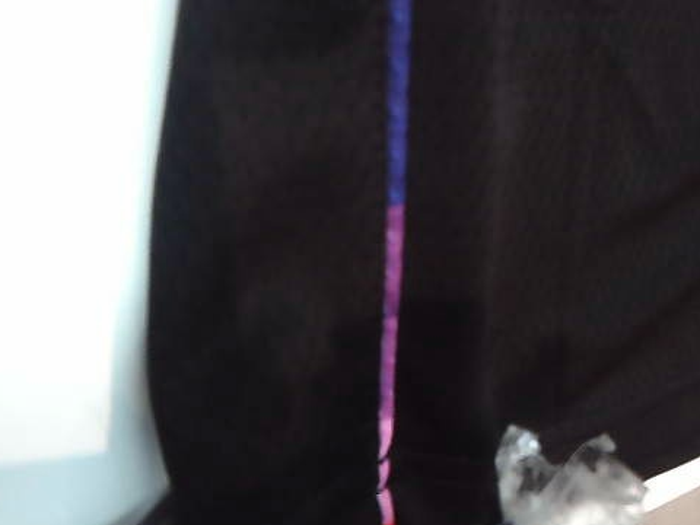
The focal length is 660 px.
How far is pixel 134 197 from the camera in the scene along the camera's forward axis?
0.287ft

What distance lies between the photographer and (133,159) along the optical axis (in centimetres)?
8.6

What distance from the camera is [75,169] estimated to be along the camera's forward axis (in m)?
0.083

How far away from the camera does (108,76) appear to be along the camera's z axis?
8.1 cm

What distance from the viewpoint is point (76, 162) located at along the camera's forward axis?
0.083 m

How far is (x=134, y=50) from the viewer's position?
81 millimetres
